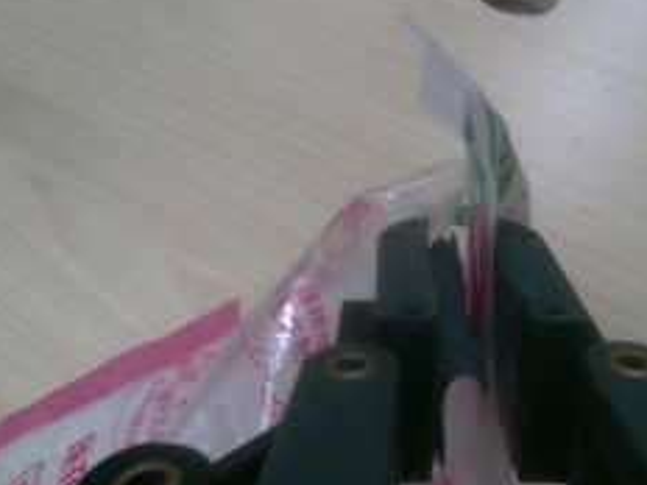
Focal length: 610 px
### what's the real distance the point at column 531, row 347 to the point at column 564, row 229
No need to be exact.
19 cm

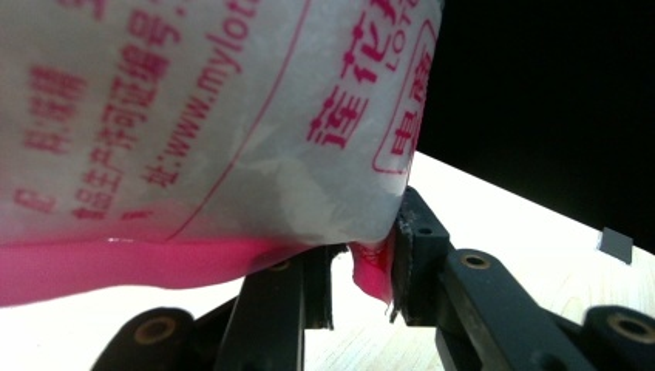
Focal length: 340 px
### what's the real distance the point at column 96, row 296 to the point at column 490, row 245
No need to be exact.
25 cm

